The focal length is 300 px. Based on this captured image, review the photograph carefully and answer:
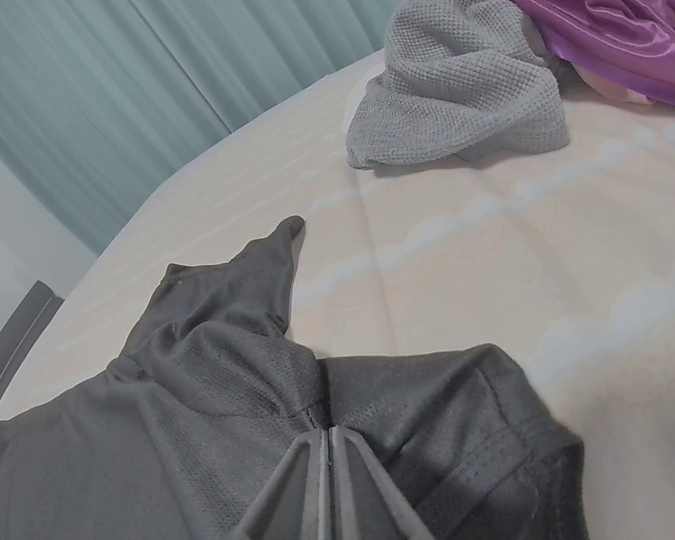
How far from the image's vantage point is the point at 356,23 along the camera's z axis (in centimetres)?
105.0

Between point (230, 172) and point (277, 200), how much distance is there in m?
0.23

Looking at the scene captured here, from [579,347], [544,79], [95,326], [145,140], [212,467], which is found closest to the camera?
[579,347]

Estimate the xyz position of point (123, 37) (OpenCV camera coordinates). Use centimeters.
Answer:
(-104.2, -117.7, 102.4)

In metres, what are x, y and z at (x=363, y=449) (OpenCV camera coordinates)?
(0.007, 0.048, 0.071)

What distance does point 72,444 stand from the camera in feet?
0.50

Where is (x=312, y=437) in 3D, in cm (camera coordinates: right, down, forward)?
(-0.7, 4.8, 7.8)

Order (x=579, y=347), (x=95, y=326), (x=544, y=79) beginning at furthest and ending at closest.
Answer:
(x=95, y=326) > (x=544, y=79) > (x=579, y=347)

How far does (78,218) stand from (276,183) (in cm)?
249.7

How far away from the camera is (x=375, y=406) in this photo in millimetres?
86

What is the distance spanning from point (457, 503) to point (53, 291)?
2.68m

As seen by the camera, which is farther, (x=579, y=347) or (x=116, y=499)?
(x=116, y=499)

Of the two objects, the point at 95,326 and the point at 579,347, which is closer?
the point at 579,347

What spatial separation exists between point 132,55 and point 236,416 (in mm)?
1803

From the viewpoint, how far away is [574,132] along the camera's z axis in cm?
14.0

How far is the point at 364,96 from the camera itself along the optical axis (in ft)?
0.75

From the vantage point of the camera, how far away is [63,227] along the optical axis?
181.8 centimetres

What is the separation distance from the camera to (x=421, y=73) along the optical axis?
15.8 cm

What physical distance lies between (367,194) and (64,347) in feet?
1.58

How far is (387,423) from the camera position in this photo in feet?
0.26

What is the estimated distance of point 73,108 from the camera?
1243mm

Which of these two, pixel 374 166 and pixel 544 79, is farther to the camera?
pixel 374 166

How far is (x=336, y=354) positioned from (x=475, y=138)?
5.18 inches
